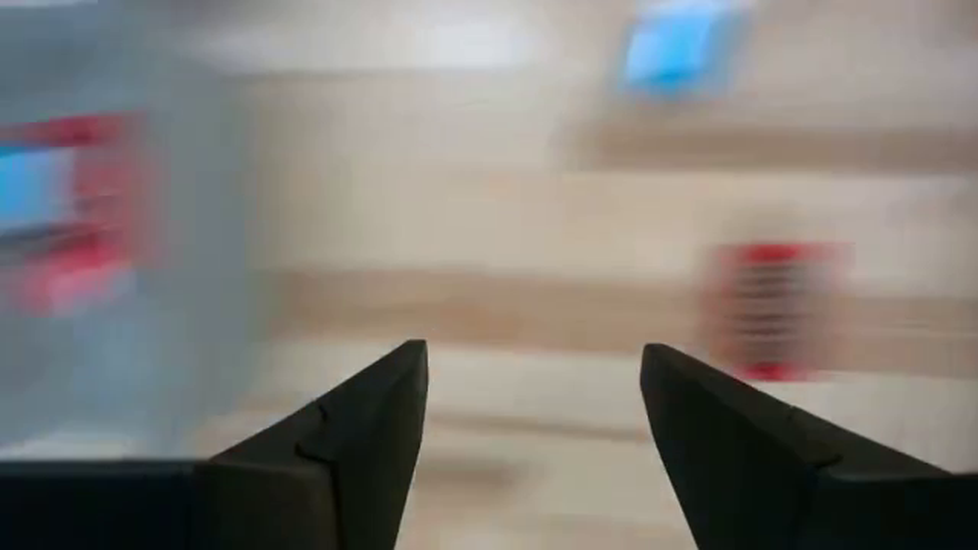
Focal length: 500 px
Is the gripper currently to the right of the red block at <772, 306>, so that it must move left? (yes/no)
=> No.
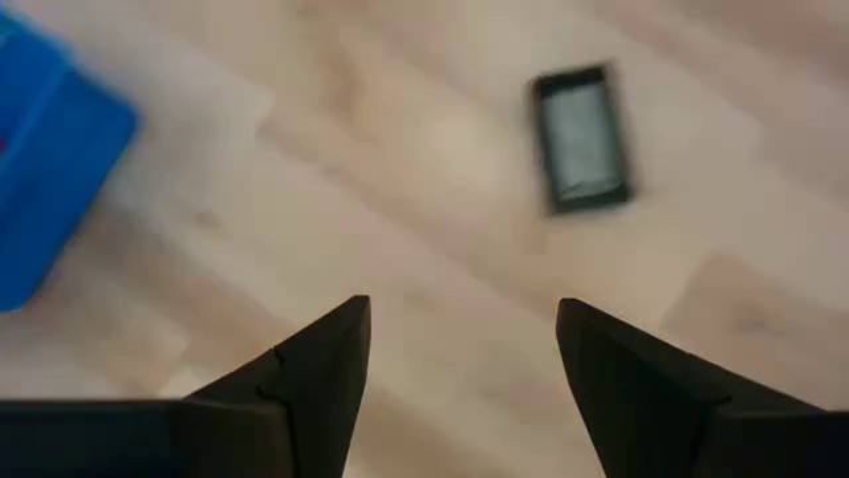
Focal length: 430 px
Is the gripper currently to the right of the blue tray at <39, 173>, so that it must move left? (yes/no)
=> Yes.
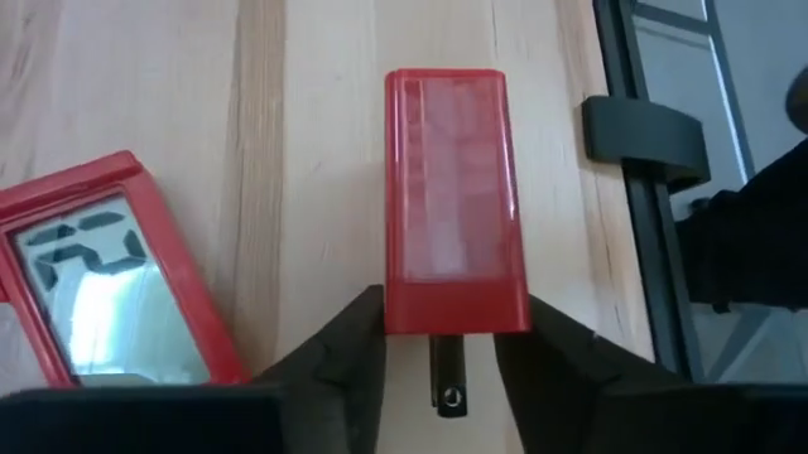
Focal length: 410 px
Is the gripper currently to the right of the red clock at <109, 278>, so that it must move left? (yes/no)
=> Yes.
